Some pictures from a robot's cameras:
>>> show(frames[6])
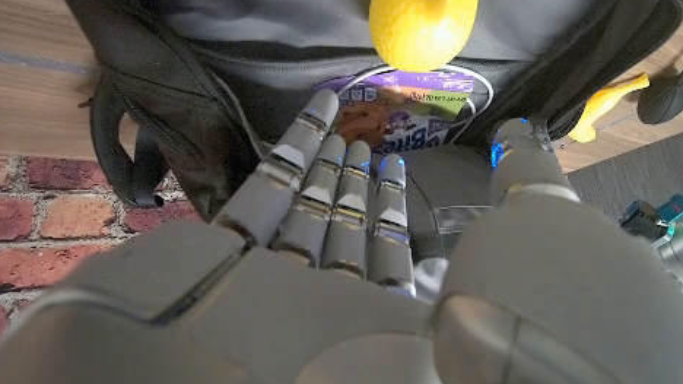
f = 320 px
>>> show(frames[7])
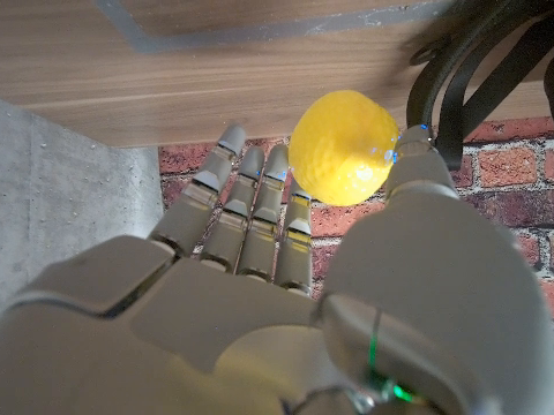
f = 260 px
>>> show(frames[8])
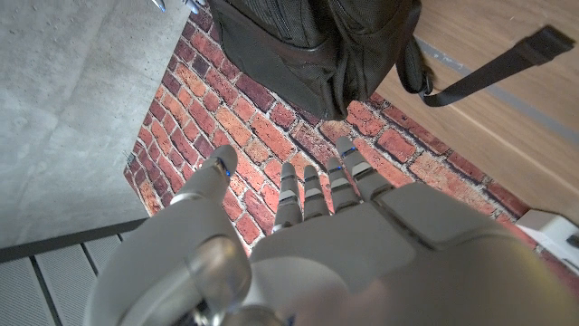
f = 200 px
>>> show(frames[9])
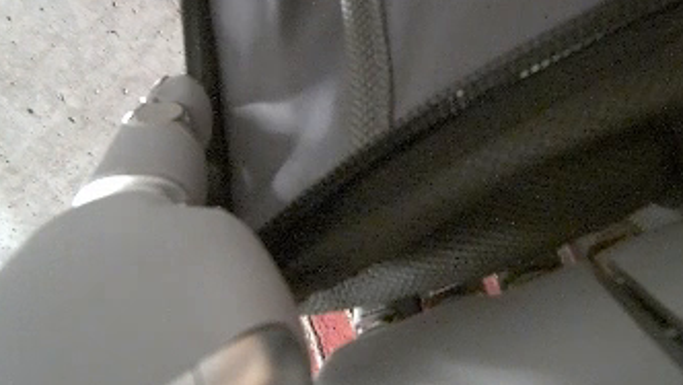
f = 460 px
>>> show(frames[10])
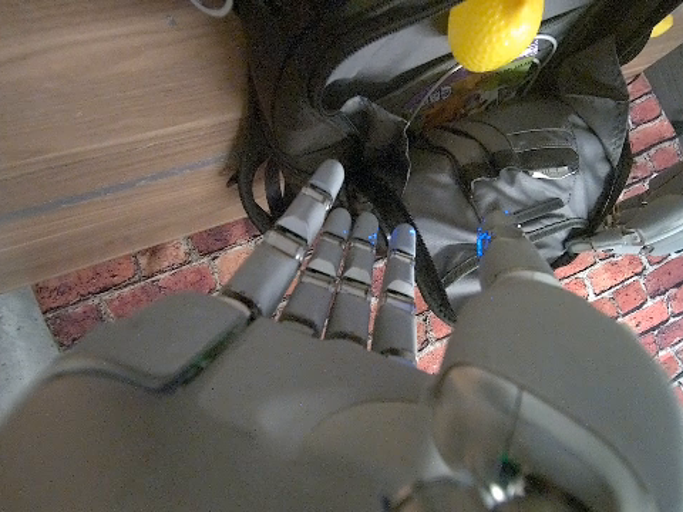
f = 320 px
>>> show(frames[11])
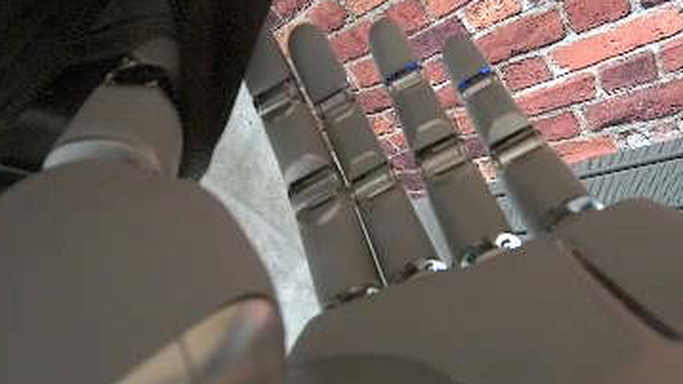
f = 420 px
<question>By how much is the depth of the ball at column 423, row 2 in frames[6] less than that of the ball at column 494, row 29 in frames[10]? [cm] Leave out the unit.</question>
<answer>3.9</answer>
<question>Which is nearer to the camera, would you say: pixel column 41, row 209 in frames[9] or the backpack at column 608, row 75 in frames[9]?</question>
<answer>backpack at column 608, row 75 in frames[9]</answer>
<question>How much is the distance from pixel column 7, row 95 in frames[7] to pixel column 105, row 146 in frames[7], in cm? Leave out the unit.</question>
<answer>17.4</answer>
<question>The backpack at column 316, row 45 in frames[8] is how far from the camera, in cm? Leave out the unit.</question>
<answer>21.4</answer>
